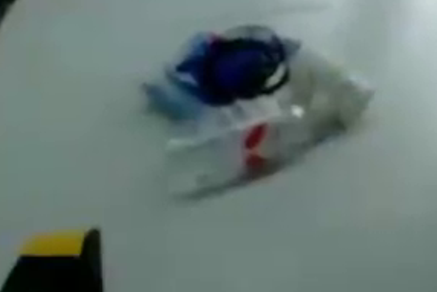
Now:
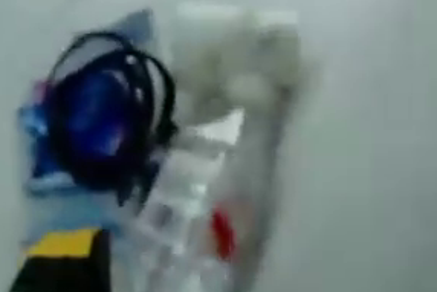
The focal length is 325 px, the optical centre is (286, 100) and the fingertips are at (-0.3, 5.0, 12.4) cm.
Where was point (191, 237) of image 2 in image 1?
[232, 136]
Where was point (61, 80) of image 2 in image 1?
[230, 39]
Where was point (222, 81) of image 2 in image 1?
[312, 94]
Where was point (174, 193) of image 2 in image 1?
[236, 115]
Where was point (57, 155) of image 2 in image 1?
[200, 68]
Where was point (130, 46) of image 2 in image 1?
[281, 49]
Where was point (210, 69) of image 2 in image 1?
[309, 84]
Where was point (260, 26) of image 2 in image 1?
[348, 78]
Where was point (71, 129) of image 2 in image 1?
[218, 62]
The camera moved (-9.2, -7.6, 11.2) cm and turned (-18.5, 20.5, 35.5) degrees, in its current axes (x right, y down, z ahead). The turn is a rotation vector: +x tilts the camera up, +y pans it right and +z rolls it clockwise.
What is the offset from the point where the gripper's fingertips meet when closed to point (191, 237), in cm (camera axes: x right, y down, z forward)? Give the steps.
In image 1: (232, 136)
Lens distortion: too large to triangulate
Depth by eye ≈ 14.0 cm
Right of the camera ≈ -4.5 cm
Down from the camera ≈ 6.5 cm
Offset = (right, down, depth) - fingertips = (-4.5, 6.5, 14.0) - (-0.3, 5.0, 12.4) = (-4.2, 1.5, 1.6) cm
Between the fingers? no
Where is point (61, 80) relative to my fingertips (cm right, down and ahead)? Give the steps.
In image 1: (230, 39)
Lens distortion: large, but it has little effect on this depth
With the camera's turn undone = (230, 39) rotated by (18.5, -20.5, -35.5) degrees = (17, 6)
Shift in y = 6 - 80 = -74 px
Pixels from centre = 6 - 100 = -94 px
Depth = (focal length × move down - pixels from centre × move ahead) / shift = (325 × (-7.6) - (-94) × 11.2) / (-74) = (-2470 - (-1052.8)) / (-74) = -1417.2 / (-74) = 19.2 cm
Right of the camera ≈ -16.1 cm
Down from the camera ≈ -1.5 cm
Offset = (right, down, depth) - fingertips = (-16.1, -1.5, 19.2) - (-0.3, 5.0, 12.4) = (-15.8, -6.5, 6.8) cm
Between the fingers? no
